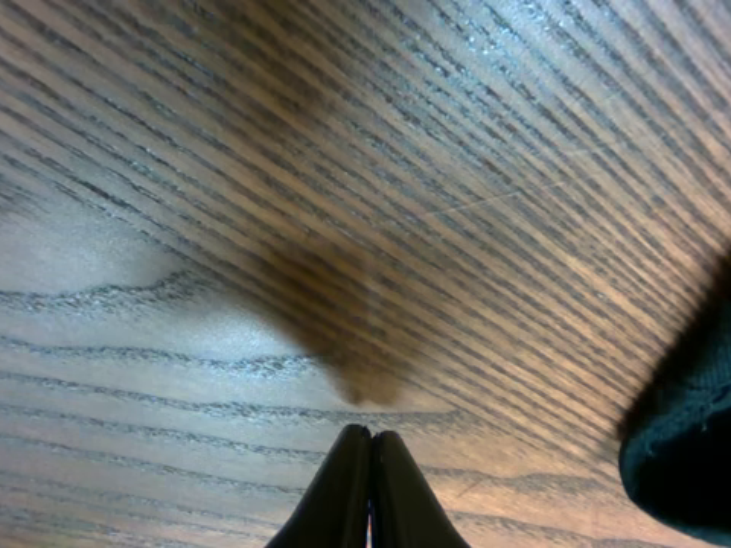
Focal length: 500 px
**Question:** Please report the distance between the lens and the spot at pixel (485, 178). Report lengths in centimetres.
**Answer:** 8.3 centimetres

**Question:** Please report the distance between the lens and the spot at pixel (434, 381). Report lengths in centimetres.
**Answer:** 10.4 centimetres

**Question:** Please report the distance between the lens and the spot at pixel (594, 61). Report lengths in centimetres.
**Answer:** 7.5 centimetres

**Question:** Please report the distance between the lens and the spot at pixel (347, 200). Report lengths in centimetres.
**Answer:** 8.3 centimetres

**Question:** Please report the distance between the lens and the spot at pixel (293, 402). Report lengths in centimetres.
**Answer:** 10.3 centimetres

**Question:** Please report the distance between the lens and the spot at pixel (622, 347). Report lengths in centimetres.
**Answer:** 10.4 centimetres

